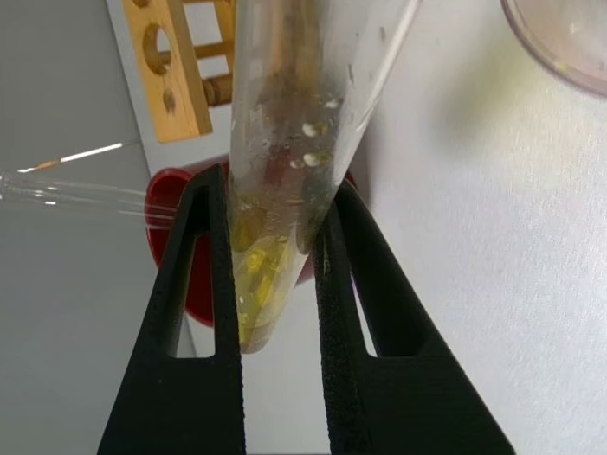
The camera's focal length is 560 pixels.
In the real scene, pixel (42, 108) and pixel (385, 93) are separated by 26.5cm, point to point.
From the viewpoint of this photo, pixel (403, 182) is 28.0cm away.
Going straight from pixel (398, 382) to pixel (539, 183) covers 17.7cm.
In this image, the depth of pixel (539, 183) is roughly 23.4cm.
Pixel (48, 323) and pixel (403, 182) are 29.2cm apart.
